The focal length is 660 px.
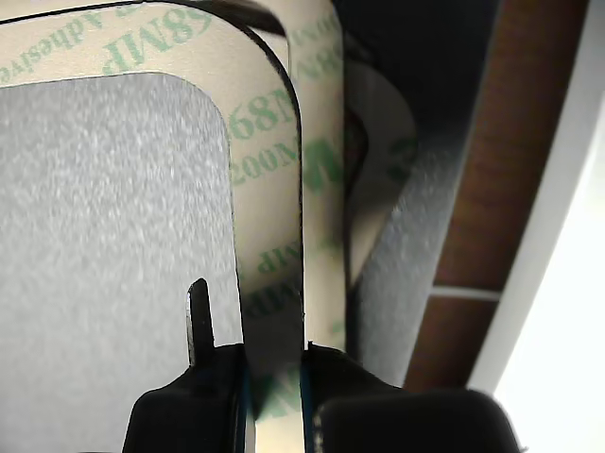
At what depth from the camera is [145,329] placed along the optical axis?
18.5 cm

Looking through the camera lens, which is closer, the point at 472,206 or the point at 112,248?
the point at 112,248

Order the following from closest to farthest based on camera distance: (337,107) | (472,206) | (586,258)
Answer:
1. (337,107)
2. (586,258)
3. (472,206)

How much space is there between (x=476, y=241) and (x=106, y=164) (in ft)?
1.234

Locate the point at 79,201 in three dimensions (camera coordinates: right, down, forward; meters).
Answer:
(-0.061, -0.010, 0.161)

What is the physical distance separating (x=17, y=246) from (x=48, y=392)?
61mm

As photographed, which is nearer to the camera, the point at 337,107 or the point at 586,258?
the point at 337,107

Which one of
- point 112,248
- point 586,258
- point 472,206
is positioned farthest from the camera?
point 472,206

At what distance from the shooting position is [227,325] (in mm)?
183

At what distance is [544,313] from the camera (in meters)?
0.237

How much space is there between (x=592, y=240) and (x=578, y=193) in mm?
21

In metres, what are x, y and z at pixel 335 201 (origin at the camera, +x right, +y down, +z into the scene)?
(0.005, -0.008, 0.138)

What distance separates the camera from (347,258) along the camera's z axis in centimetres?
15.0

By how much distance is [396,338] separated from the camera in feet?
0.617

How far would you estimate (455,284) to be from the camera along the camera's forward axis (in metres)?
0.509

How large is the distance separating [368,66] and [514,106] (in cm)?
33.1

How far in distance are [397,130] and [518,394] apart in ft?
0.557

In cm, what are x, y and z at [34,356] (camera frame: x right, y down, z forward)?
(-9.2, 3.8, 19.3)

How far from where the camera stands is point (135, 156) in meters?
0.154

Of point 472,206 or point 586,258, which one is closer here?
point 586,258

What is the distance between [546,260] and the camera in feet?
0.749

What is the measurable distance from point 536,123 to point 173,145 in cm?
34.5

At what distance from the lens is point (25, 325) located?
0.185 m
